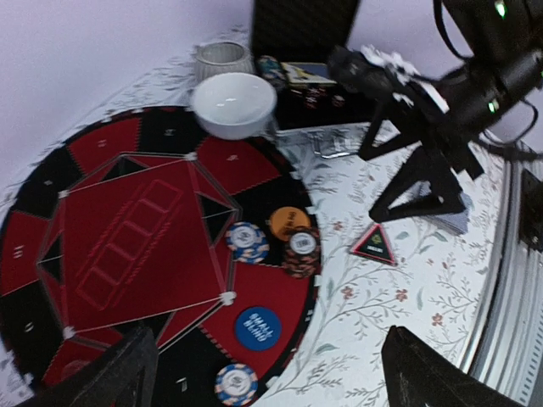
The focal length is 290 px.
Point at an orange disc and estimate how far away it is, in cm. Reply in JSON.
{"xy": [287, 218], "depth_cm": 36.1}
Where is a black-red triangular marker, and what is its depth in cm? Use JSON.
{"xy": [372, 246], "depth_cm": 34.9}
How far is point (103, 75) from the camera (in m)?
0.430
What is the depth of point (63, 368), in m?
0.237
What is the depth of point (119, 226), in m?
0.340
